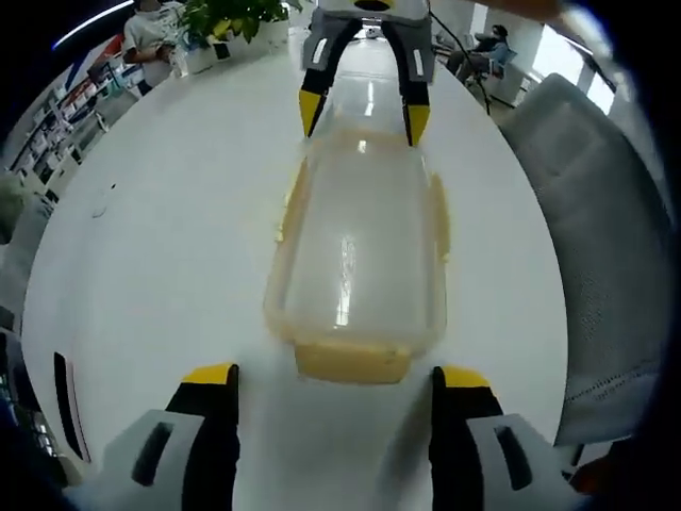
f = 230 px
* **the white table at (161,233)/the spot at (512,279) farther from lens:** the white table at (161,233)
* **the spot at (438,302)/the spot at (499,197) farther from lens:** the spot at (499,197)
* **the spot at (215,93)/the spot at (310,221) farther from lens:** the spot at (215,93)
